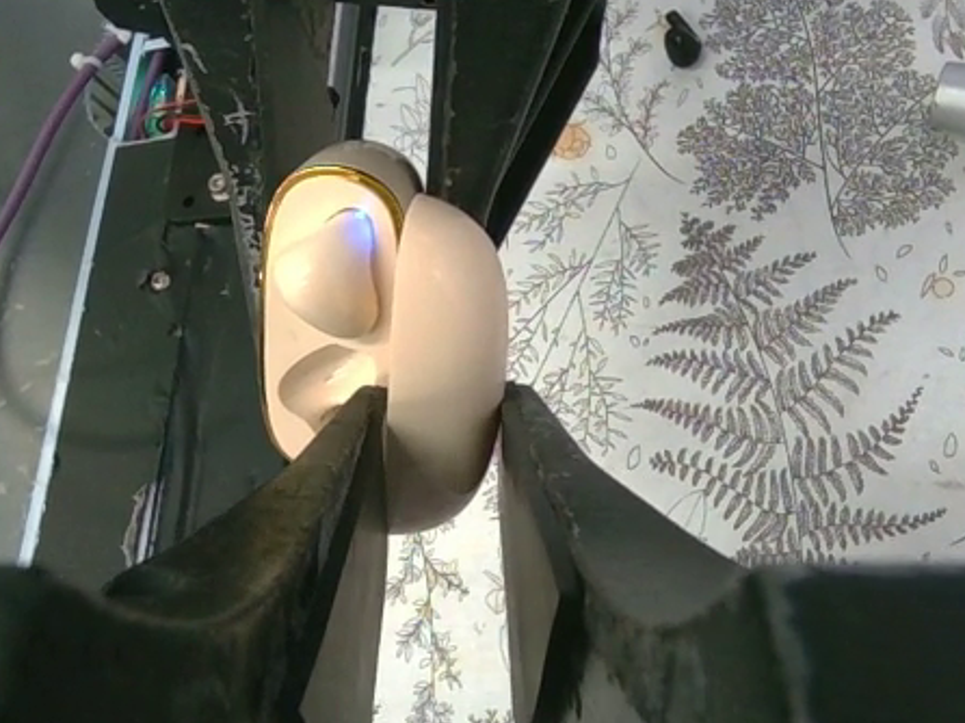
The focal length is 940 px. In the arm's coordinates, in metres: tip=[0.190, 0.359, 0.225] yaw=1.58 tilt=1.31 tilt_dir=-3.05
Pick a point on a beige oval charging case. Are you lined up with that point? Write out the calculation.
Beige oval charging case: pixel (384, 301)
Going straight down, the gripper lands at: (443, 404)
Offset right in the image ~ -0.003 m
Offset up in the image ~ 0.010 m
Image right, in the arm's axes = (cos(yaw), sin(yaw)) = (cos(1.58), sin(1.58)) = (-0.009, 1.000)
Image up, in the arm's axes = (-sin(yaw), cos(yaw)) = (-1.000, -0.009)
Move = offset right * image right + offset up * image up = -0.003 * (-0.009, 1.000) + 0.010 * (-1.000, -0.009) = (-0.010, -0.003) m
Goal = tip + move = (0.190, 0.359) + (-0.010, -0.003) = (0.180, 0.356) m
Distance to move = sqrt((-0.010)**2 + (-0.003)**2) = 0.010 m
Lined up (within 0.02 m)? 0.010 < 0.02, so yes
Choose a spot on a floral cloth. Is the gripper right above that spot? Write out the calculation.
Floral cloth: pixel (831, 301)
Going straight down, the gripper lands at: (443, 404)
Offset right in the image ~ 0.084 m
Offset up in the image ~ 0.095 m
Image right, in the arm's axes = (cos(yaw), sin(yaw)) = (cos(1.58), sin(1.58)) = (-0.009, 1.000)
Image up, in the arm's axes = (-sin(yaw), cos(yaw)) = (-1.000, -0.009)
Move = offset right * image right + offset up * image up = 0.084 * (-0.009, 1.000) + 0.095 * (-1.000, -0.009) = (-0.096, 0.083) m
Goal = tip + move = (0.190, 0.359) + (-0.096, 0.083) = (0.094, 0.442) m
Distance to move = sqrt((-0.096)**2 + 0.083**2) = 0.127 m
Lined up (within 0.02 m)? 0.127 >= 0.02, so no
